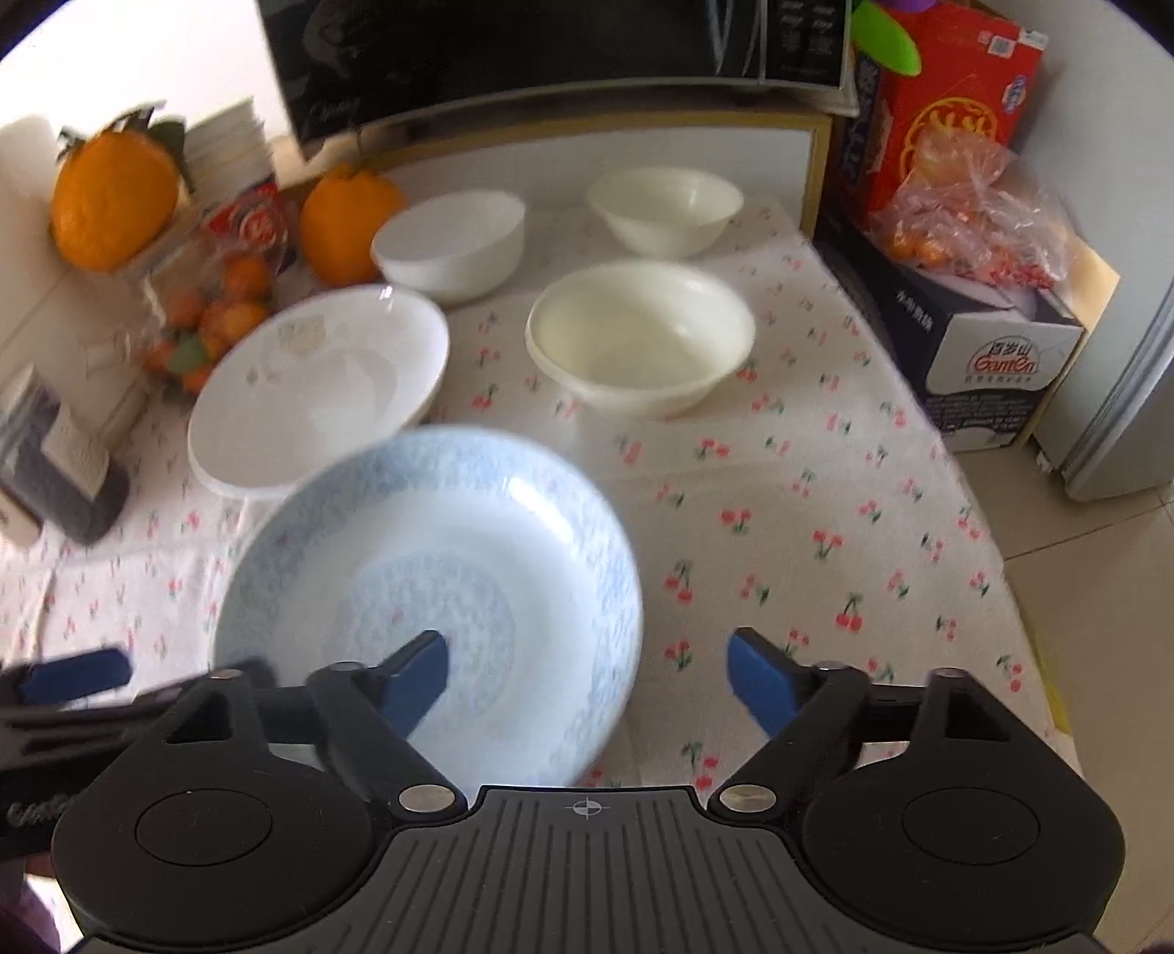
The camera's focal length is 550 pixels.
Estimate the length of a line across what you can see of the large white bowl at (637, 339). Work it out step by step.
Physical size ≈ 11.2 cm
Opposite edges: (525, 332), (752, 345)
Size in the image = √((752 - 525)² + (345 - 332)²) = 227 px
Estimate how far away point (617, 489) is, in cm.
25.8
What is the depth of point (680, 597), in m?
0.23
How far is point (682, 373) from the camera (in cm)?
29.7
